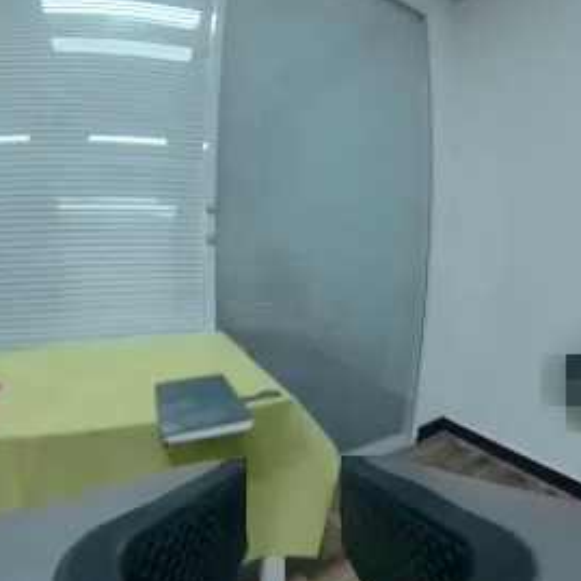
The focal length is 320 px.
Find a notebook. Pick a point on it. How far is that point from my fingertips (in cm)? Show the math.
Where the fingertips would meet: pixel (313, 448), depth: about 11.0 cm
Notebook: pixel (204, 409), depth: about 50.9 cm
Ahead = object depth - fingertip depth = 50.9 - 11.0 = 39.9 cm
Right of the fingertips: about -15.1 cm
Down from the fingertips: about 12.8 cm
Distance = sqrt(ahead^2 + right^2 + down^2) = sqrt(39.9^2 + (-15.1)^2 + 12.8^2) = 44.5 cm
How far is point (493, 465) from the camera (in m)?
1.39
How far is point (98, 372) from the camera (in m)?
0.68
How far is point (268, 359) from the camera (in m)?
1.24
